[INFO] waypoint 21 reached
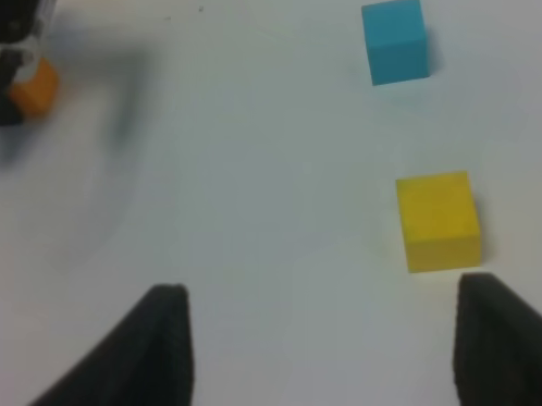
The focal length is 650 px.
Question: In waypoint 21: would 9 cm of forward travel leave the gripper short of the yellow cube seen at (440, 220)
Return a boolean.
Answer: true

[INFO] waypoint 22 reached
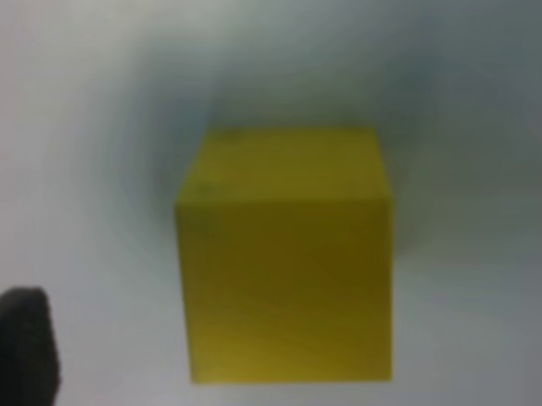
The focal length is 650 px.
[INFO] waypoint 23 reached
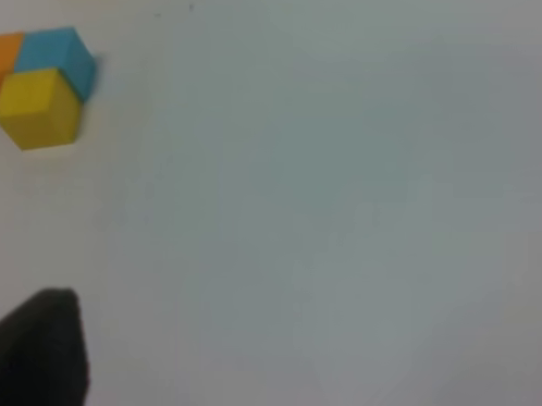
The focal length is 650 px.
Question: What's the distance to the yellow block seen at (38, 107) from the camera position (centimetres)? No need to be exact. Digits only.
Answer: 44

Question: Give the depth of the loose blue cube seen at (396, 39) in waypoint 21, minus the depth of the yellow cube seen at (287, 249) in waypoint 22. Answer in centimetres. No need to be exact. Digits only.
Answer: 31

